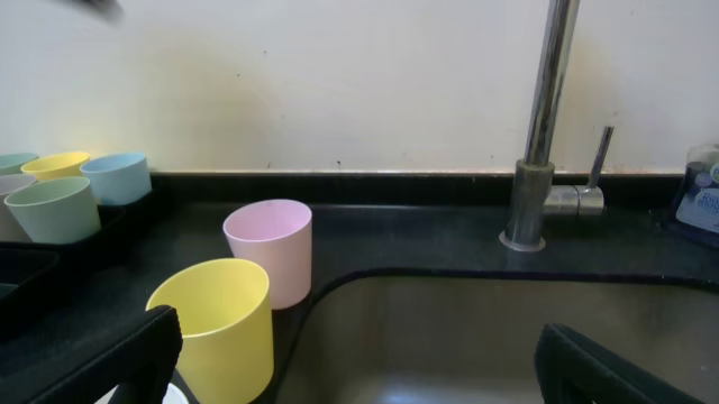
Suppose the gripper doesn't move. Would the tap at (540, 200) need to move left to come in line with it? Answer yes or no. yes
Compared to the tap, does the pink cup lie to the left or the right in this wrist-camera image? left
